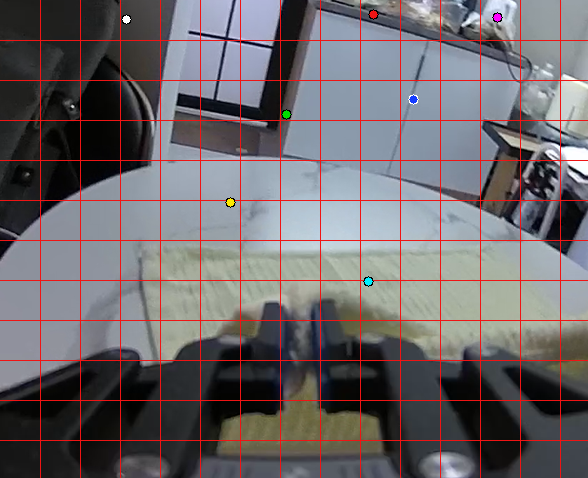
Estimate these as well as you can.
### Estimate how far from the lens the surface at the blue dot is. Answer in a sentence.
Along the camera's viewing axis, the surface at the blue dot is 7.0 ft out.

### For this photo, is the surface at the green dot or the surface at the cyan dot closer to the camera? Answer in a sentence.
Looking at the surface at the green dot and the surface at the cyan dot, the camera sits closer to the surface at the cyan dot.

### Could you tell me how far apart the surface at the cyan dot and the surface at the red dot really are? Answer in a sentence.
The surface at the cyan dot and the surface at the red dot sit about 5.9 ft from each other.

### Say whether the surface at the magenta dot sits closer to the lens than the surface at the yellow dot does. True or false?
false

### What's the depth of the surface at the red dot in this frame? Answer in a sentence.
The camera is separated from the surface at the red dot by 6.3 ft.

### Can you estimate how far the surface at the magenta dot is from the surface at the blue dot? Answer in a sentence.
As the crow flies, the surface at the blue dot to the surface at the magenta dot is 1.8 ft.

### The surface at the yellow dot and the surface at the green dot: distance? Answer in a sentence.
The vector from the surface at the yellow dot to the surface at the green dot has a length of 6.3 ft.

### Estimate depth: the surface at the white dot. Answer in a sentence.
Seen from the camera, the surface at the white dot lies at a depth of 2.6 ft.

